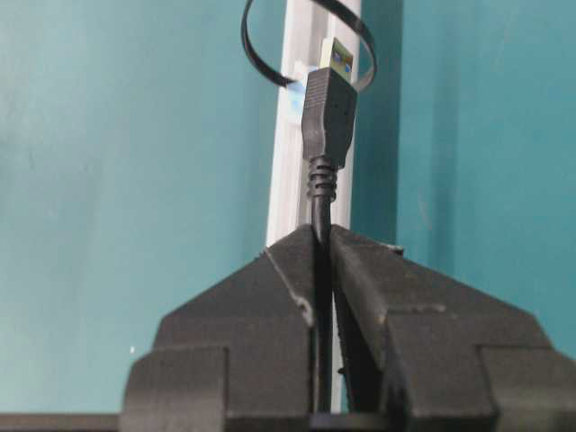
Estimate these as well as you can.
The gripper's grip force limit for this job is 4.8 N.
If you measured straight from the point at column 496, row 407 to the point at column 112, row 329 with a ruler, what would you get in centimeters?
=> 18.7 centimeters
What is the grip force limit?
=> The grip force limit is 4.8 N.
What is the true 3D distance from the point at column 523, row 154 to the rectangular plug at column 330, row 103 in centimeters?
=> 12.0 centimeters
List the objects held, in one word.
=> Cable
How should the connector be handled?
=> Grip its body gently; don't bend the cable.
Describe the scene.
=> A black gripper reaches over a teal surface, with a black cable and its connector lined up between the fingers. A long white strip runs across the surface behind it, and a dark curved band loops near the top.
